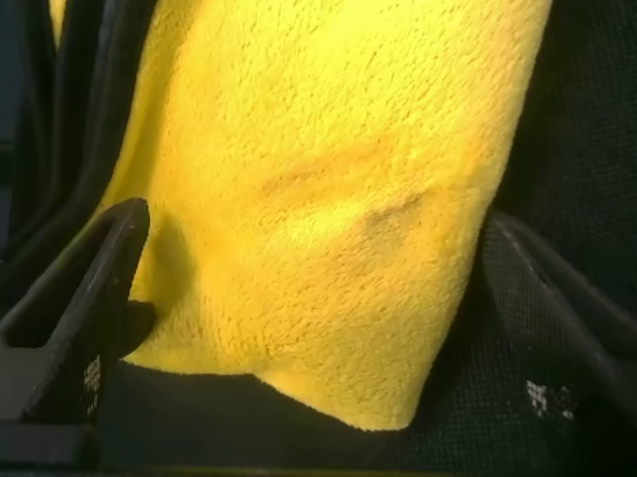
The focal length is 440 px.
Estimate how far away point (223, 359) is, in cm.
14.2
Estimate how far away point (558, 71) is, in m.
0.129
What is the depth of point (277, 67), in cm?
12.4
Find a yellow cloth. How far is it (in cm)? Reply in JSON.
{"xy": [332, 94], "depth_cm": 11.8}
